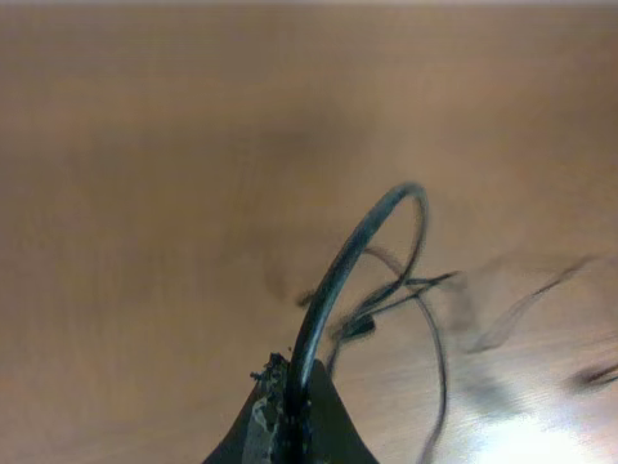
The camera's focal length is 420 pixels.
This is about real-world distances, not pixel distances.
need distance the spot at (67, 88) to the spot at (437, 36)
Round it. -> 31 centimetres
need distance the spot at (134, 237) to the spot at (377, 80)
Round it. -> 23 centimetres
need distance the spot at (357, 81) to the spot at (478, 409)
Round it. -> 29 centimetres
